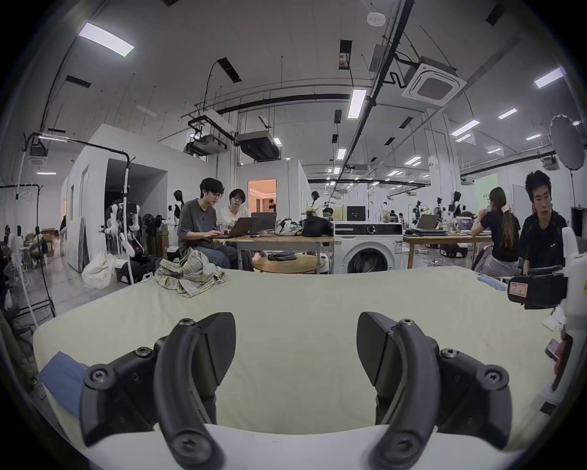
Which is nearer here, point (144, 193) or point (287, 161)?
point (144, 193)

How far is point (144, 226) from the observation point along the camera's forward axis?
10.946 ft

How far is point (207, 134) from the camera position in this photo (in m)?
4.600

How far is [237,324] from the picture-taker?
1.521 feet

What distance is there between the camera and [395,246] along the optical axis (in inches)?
49.22

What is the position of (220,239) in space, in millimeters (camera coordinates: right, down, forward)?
(-604, 31, 1360)

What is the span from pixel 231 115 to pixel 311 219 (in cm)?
586.4

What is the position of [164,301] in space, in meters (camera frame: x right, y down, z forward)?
(-0.499, 0.257, 0.525)

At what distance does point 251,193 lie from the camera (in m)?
6.445

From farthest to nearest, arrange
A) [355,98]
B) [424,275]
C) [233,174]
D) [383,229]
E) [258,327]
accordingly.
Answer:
1. [233,174]
2. [355,98]
3. [383,229]
4. [424,275]
5. [258,327]

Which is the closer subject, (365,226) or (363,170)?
(365,226)

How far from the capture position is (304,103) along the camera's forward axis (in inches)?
197.68

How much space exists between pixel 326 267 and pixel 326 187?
6.849 m

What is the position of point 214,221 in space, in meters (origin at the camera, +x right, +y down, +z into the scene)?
(-0.848, -0.157, 1.749)

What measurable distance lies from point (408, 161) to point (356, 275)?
8017 mm

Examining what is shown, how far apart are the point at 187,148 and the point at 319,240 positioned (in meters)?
5.712

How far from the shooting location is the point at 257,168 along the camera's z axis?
610.5 centimetres

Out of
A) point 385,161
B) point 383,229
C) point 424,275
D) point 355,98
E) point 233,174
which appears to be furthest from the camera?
point 385,161

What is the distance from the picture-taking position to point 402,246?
1.244 meters

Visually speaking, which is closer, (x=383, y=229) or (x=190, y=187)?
(x=383, y=229)

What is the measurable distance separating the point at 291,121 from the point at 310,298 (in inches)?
286.46

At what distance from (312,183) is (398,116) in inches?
193.01

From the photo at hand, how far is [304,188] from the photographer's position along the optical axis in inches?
273.98
